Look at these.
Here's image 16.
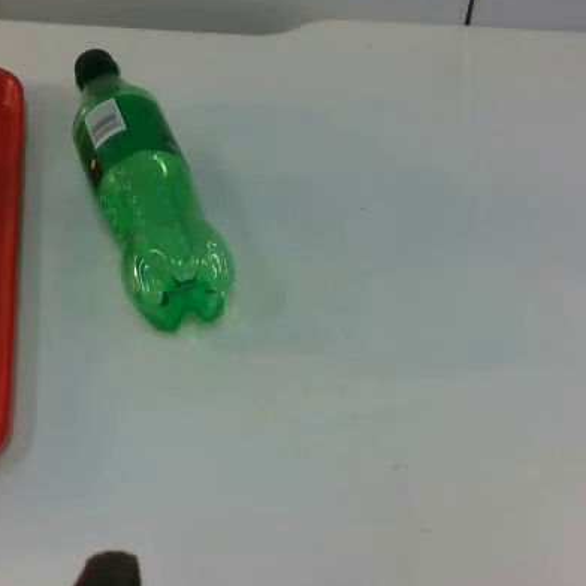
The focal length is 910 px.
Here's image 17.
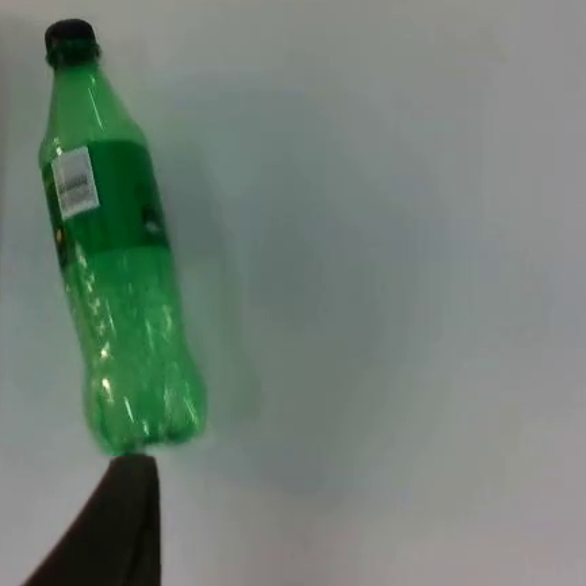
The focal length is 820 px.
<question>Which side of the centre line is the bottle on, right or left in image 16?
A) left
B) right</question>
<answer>A</answer>
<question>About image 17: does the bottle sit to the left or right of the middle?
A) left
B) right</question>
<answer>A</answer>
